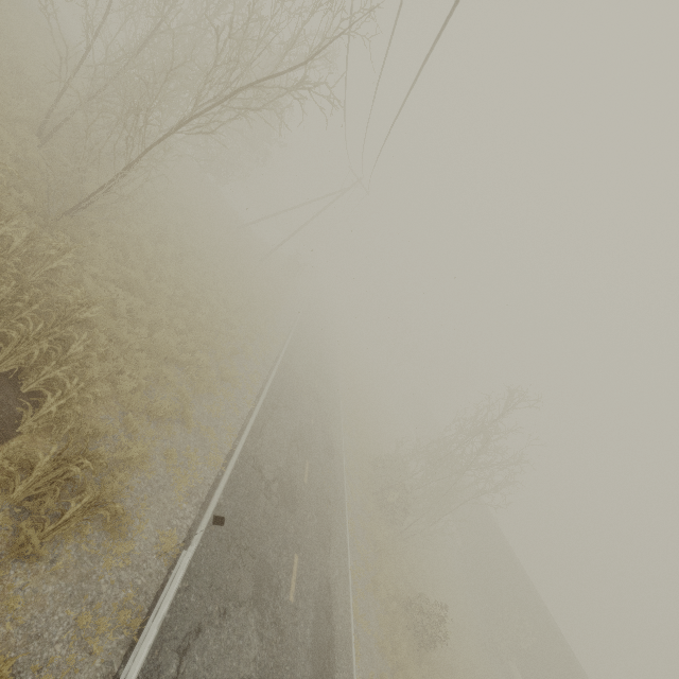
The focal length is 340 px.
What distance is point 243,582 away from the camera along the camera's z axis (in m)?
8.72

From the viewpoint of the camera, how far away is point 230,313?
18.5m

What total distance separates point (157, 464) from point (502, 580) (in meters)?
33.0

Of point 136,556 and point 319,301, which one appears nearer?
point 136,556

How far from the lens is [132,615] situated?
20.6 ft

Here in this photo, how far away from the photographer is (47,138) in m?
12.1

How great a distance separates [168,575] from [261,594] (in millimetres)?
2900

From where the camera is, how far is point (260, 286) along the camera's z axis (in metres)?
27.5

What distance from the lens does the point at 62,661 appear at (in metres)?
5.16

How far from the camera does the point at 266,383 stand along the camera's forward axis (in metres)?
17.5

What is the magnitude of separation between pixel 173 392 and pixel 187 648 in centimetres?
656

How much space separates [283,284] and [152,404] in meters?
28.0

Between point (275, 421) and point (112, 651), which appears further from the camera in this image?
point (275, 421)

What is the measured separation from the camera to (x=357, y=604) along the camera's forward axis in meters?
13.3

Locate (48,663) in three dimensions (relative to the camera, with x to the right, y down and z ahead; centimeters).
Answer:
(-430, 478, 501)

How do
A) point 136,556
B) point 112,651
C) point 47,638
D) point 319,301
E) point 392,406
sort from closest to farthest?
point 47,638 → point 112,651 → point 136,556 → point 319,301 → point 392,406

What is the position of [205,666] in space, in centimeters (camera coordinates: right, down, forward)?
(-266, 648, 672)

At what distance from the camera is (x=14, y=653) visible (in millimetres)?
4781

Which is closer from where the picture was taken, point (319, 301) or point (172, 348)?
point (172, 348)

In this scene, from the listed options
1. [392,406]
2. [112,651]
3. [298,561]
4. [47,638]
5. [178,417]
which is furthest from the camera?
[392,406]
